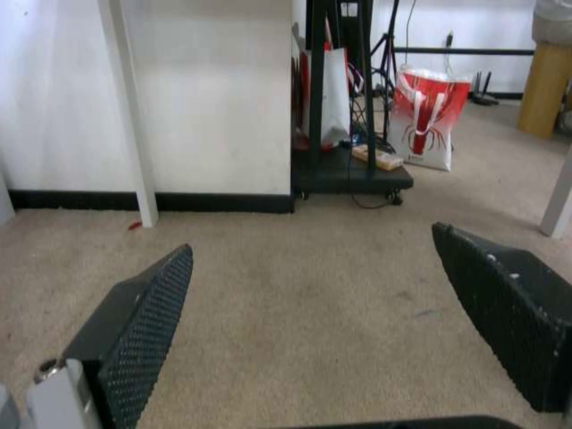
Give me the direct distance from the point at (315,335) to the point at (122,99). Give it in meters. approx. 0.631m
What's the camera depth reading for the point at (428,27), in meters? approx. 2.584m
camera to the point at (288,52) distance pls
Give it in meters. approx. 0.772m
